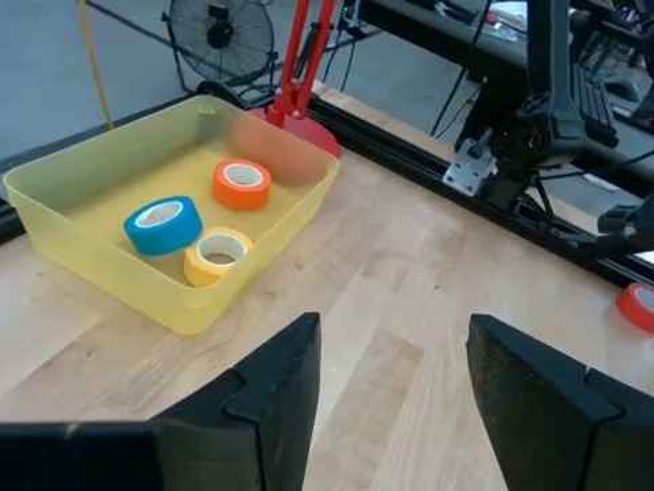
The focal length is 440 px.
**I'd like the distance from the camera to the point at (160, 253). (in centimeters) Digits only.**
38.1

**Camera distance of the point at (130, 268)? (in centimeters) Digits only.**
32.5

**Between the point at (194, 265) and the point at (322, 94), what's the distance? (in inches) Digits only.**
19.1

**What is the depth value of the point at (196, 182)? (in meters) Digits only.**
0.505

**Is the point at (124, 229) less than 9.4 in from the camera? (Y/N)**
N.

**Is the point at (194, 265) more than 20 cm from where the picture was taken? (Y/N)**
Y.

